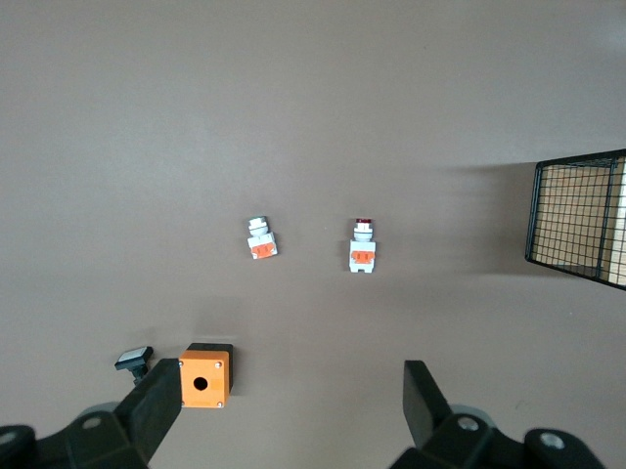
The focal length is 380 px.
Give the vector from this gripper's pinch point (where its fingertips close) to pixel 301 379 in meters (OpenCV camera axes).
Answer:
(-0.014, 0.174, 0.469)

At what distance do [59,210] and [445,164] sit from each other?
0.615m

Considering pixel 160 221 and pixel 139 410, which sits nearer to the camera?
pixel 139 410

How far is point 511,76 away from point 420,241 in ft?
0.940

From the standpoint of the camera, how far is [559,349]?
0.625 m

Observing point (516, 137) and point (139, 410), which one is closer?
point (139, 410)

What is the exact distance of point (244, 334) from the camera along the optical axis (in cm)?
62.4

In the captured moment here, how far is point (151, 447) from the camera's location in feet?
0.407

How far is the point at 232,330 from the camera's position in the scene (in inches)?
24.54

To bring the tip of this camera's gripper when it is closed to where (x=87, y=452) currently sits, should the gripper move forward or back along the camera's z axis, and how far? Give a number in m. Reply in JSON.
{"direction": "back", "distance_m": 0.074}

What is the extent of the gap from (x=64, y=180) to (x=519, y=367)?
80.1 cm

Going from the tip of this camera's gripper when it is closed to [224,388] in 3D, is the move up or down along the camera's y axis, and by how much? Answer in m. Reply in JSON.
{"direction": "down", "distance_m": 0.166}

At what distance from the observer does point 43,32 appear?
566 mm

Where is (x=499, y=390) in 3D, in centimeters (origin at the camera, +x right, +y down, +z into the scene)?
(30.9, 25.6, 63.4)

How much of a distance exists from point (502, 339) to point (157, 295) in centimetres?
57.0

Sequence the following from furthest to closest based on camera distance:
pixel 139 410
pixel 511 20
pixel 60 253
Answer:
pixel 60 253 → pixel 511 20 → pixel 139 410

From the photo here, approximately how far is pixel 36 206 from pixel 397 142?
0.579 metres

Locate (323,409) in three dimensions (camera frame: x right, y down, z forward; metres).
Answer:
(0.012, 0.290, 0.640)

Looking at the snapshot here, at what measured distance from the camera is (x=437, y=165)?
1.936 feet

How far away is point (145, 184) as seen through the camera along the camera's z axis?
1.948 feet

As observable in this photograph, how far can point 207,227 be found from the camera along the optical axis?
60.2 cm

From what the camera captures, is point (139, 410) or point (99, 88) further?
point (99, 88)

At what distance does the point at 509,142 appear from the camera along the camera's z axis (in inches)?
23.04

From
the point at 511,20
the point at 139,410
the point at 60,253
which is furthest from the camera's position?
the point at 60,253

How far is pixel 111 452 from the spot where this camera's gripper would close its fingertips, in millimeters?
87

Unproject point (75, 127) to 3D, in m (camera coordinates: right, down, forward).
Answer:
(-0.373, -0.173, 0.583)

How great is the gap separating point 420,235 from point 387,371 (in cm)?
23.3
